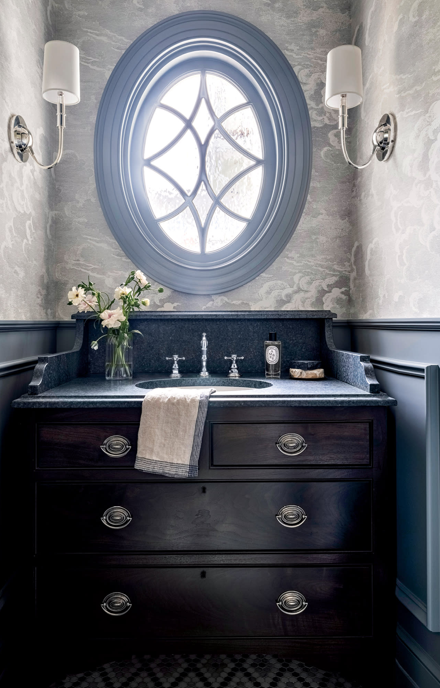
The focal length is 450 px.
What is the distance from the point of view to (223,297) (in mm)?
1953

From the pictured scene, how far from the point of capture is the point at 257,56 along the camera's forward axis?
6.42 feet

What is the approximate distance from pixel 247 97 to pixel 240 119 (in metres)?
0.09

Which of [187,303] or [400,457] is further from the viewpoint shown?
[187,303]

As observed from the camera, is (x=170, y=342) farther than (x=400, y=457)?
Yes

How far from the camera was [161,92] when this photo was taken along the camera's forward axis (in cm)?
203

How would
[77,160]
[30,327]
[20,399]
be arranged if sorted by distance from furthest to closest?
1. [77,160]
2. [30,327]
3. [20,399]

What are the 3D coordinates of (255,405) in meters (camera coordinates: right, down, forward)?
(0.10, 0.18, 1.27)

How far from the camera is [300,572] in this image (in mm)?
1274

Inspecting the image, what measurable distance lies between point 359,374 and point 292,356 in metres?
0.45

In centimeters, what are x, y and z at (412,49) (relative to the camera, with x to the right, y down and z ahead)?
(60, -91, 142)

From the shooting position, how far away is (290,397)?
4.24 ft

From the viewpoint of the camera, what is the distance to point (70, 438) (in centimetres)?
125

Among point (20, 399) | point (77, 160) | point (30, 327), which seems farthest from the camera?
point (77, 160)

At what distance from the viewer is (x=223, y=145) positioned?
2.07 metres

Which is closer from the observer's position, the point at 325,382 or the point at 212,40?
the point at 325,382

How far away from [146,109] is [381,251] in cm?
122

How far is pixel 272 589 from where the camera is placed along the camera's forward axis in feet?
4.17

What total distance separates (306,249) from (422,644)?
4.77 feet

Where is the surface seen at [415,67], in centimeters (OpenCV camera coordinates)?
(60, -85, 140)

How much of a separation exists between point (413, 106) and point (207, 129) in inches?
37.4

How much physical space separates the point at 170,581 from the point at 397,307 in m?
1.14

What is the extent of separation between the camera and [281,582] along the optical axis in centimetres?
127
